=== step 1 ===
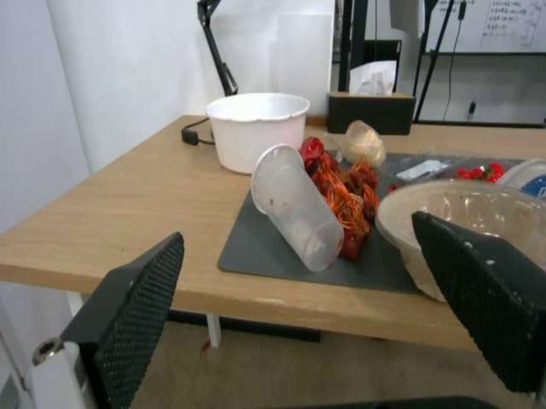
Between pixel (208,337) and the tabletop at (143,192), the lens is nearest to the tabletop at (143,192).
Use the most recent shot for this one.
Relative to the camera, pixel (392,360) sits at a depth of 114.4 cm.
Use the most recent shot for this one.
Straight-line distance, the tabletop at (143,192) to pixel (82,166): 69.0 cm.
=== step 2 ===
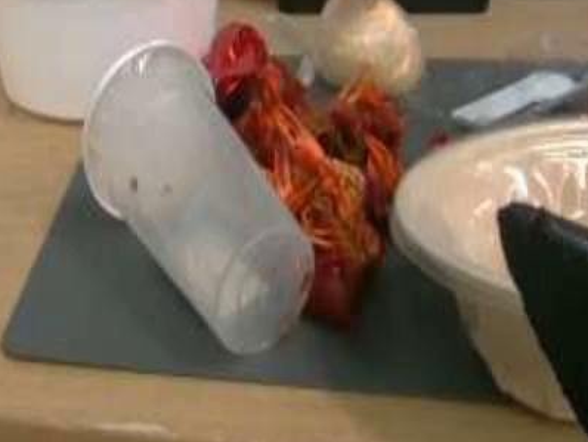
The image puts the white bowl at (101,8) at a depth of 50.4 cm.
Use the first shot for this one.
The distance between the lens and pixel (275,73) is 84.8 cm.
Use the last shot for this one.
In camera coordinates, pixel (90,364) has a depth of 33.6 cm.
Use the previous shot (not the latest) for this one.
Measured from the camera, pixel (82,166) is 100.4 cm away.
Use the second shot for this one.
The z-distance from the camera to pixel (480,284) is 29.1 cm.
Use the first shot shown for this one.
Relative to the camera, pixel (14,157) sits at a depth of 76.0 cm.
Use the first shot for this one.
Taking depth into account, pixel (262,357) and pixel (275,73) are 83.4 cm apart.
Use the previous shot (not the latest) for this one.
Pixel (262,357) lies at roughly 115.3 cm from the camera.
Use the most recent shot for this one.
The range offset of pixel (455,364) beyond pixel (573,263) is 25.6 cm.
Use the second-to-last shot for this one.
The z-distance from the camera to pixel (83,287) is 33.5 cm.
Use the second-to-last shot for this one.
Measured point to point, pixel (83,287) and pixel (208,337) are 95.2 cm apart.
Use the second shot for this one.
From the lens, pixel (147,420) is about 31.4 cm away.
